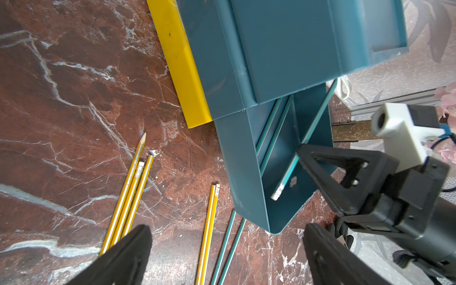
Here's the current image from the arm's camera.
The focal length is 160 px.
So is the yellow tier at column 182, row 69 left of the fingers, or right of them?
left
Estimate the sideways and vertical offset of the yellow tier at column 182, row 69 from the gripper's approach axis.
left by 0.057 meters, up by 0.073 meters
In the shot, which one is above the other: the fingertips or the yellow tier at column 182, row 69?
the yellow tier at column 182, row 69
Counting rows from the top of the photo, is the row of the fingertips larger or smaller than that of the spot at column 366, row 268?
smaller
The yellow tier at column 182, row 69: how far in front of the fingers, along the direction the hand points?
0.161 meters
